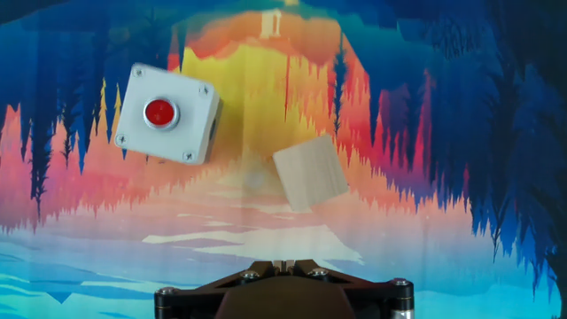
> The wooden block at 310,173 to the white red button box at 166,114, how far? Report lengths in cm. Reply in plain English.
About 14.3 cm apart.
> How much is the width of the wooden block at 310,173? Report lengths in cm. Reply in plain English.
I'd estimate 5.9 cm.
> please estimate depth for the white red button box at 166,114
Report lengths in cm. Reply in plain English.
I'd say 34.0 cm.
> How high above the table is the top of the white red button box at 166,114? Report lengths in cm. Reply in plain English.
It reaches 9.6 cm.
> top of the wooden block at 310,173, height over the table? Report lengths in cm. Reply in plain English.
Its top is 5.7 cm up.
